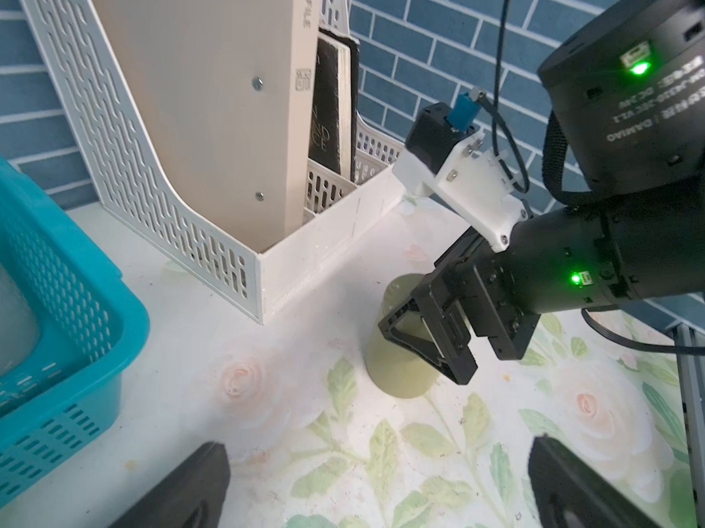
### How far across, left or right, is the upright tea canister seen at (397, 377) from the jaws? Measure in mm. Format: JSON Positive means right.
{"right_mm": 17}

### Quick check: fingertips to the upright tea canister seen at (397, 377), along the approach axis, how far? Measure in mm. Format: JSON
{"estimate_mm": 150}

